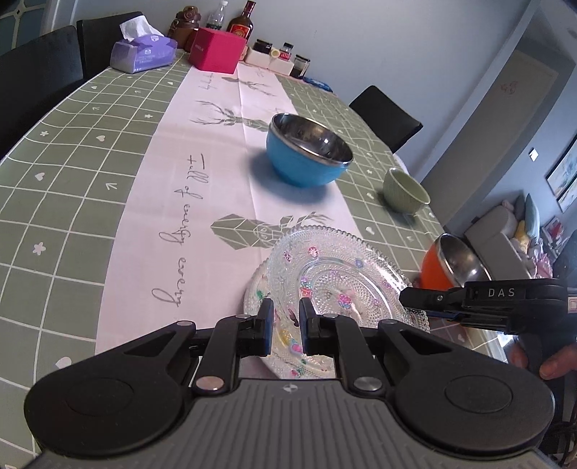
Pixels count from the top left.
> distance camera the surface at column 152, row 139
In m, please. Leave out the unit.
0.318
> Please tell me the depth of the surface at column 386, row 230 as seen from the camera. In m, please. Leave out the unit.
0.408
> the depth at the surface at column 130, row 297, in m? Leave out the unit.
0.179
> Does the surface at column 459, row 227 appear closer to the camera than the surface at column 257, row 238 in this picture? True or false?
false
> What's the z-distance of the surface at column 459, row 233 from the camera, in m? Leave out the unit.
2.413
